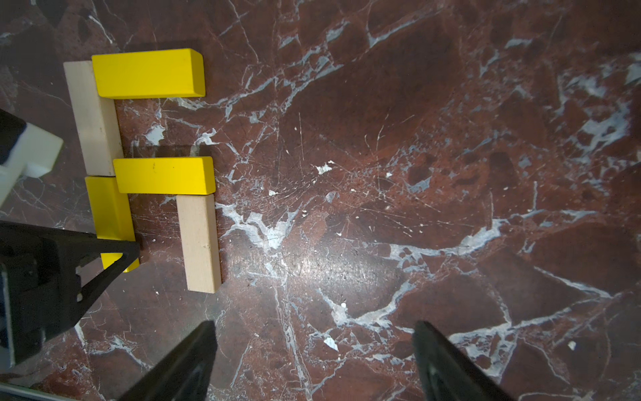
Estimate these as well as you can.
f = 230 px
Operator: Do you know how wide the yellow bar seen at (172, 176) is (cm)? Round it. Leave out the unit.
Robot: 3
